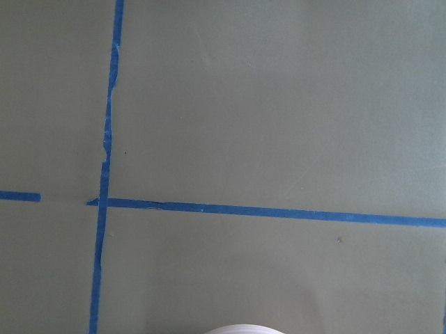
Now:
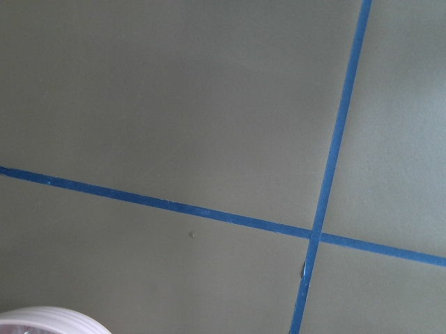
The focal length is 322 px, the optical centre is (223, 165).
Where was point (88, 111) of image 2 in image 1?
[228, 139]
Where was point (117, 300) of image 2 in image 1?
[280, 311]
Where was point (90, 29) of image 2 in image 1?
[219, 64]
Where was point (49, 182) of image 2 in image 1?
[201, 210]
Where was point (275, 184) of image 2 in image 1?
[410, 181]
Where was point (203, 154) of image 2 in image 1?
[340, 163]
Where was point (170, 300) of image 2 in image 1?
[329, 304]
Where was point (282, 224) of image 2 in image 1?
[423, 217]
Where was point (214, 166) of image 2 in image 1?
[352, 173]
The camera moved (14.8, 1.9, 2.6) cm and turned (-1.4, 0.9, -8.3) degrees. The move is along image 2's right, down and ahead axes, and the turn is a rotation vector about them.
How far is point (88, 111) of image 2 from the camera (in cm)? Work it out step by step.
Match in image 1: (228, 139)
Lens distortion: small
With the camera's turn undone = (228, 139) rotated by (1.4, -0.9, 8.3) degrees = (227, 132)
Shift in x = 227 - 88 = 139 px
Pixels from centre = 227 - 223 = 4 px
Depth = (focal length * move right - pixels from centre * move ahead) / shift = (322 * 14.8 - 4 * 2.6) / 139 = (4765.6 - 10.4) / 139 = 4755.2 / 139 = 34.2 cm
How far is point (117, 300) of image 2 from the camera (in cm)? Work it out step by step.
Match in image 1: (280, 311)
Lens distortion: small
With the camera's turn undone = (280, 311) rotated by (1.4, -0.9, 8.3) degrees = (253, 308)
Shift in x = 253 - 117 = 136 px
Pixels from centre = 253 - 223 = 30 px
Depth = (focal length * move right - pixels from centre * move ahead) / shift = (322 * 14.8 - 30 * 2.6) / 136 = (4765.6 - 78) / 136 = 4687.6 / 136 = 34.5 cm
